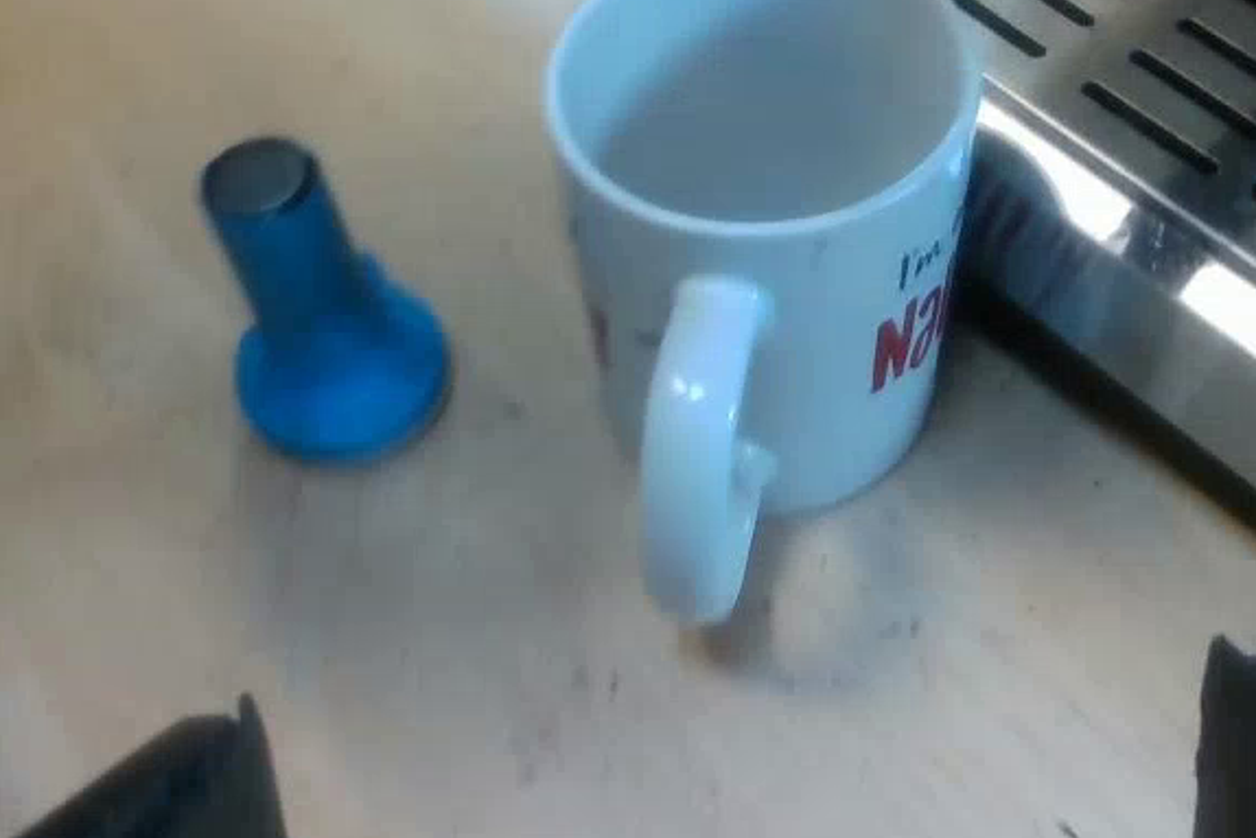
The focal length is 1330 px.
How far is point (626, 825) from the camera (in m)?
0.268
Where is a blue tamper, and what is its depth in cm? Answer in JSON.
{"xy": [324, 316], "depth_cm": 29.7}
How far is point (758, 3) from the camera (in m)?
0.278
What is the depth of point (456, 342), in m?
0.337
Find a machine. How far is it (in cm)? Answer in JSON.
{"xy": [1222, 250], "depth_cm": 26.7}
